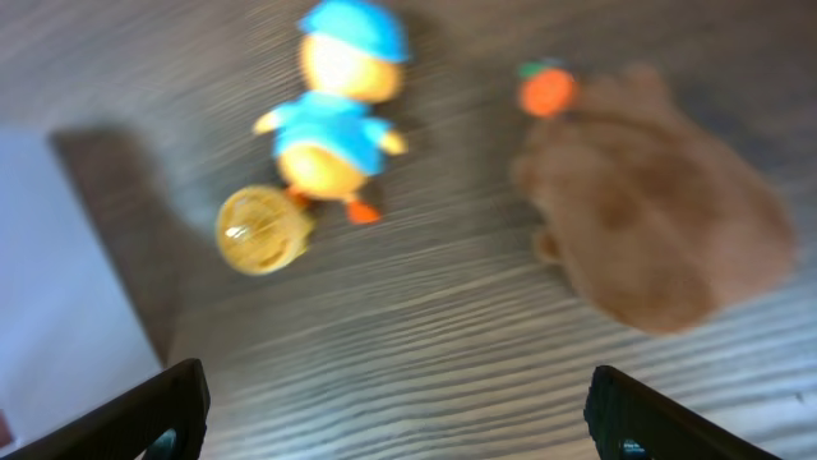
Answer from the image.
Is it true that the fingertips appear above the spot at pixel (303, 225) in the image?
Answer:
No.
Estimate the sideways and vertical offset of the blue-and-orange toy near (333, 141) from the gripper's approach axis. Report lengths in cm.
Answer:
3.6 cm to the left, 2.6 cm up.
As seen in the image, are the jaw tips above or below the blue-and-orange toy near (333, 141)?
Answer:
Below.
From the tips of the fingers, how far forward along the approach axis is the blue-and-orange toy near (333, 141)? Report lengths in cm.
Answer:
Approx. 13.1 cm.
